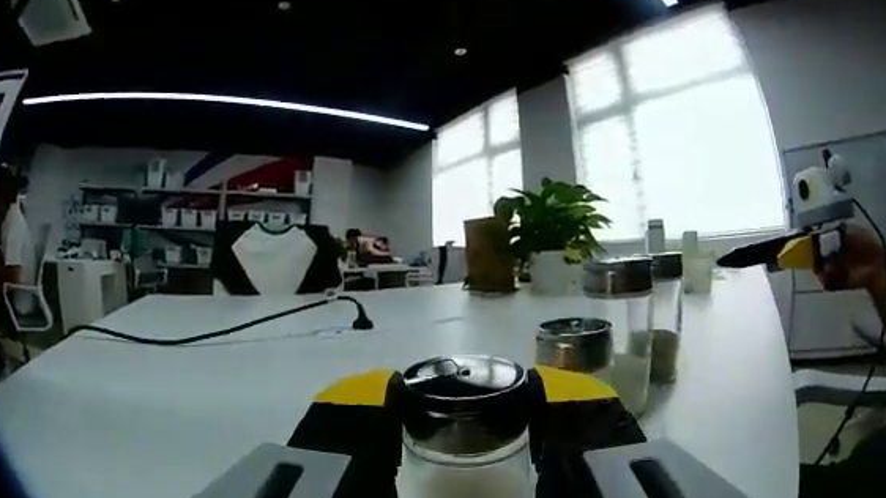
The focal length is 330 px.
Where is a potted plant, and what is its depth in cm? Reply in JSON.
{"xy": [554, 221], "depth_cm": 100.8}
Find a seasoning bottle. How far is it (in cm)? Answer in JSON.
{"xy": [465, 464], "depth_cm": 9.1}
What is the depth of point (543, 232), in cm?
101.8
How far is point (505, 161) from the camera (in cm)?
368.2
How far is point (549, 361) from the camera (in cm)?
16.4
